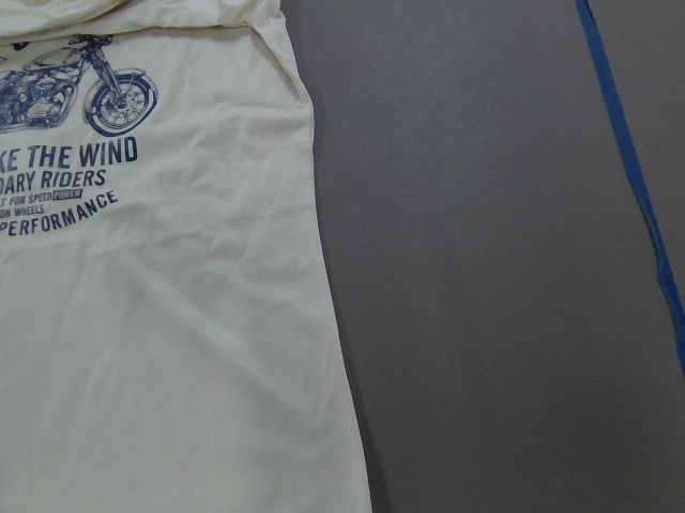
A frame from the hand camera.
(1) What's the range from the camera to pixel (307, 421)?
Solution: 0.269 m.
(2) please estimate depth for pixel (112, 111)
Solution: Maybe 0.338 m.
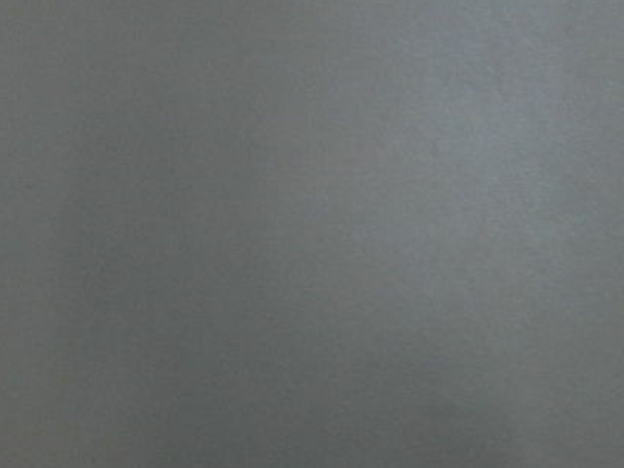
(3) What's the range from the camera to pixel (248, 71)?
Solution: 0.377 m.
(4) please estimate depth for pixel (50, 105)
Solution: Maybe 0.378 m.
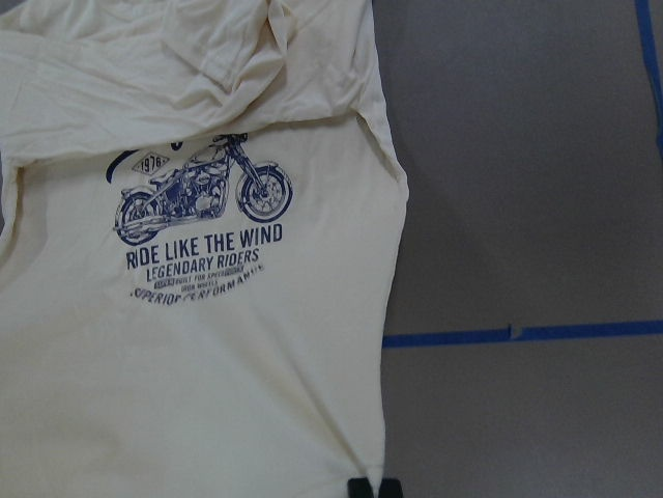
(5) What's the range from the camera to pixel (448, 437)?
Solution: 0.377 m.
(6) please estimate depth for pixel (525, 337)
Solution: Maybe 0.374 m.
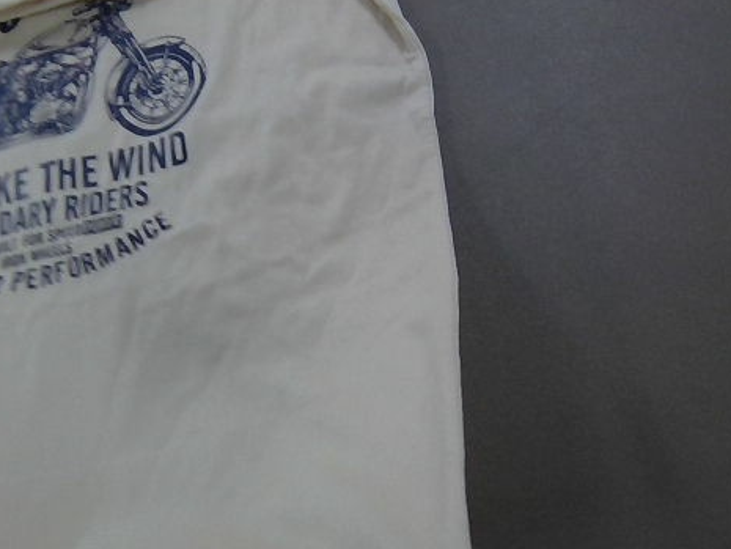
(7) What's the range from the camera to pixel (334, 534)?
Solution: 0.257 m.
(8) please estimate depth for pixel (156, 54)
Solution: Maybe 0.372 m.
